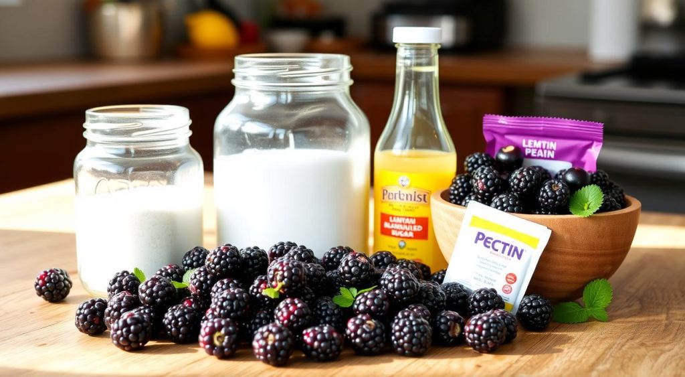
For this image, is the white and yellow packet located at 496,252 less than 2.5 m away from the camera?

yes

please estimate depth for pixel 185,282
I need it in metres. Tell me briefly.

Its depth is about 1.038 m.

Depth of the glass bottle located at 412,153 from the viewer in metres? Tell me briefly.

Maybe 1.209 m.

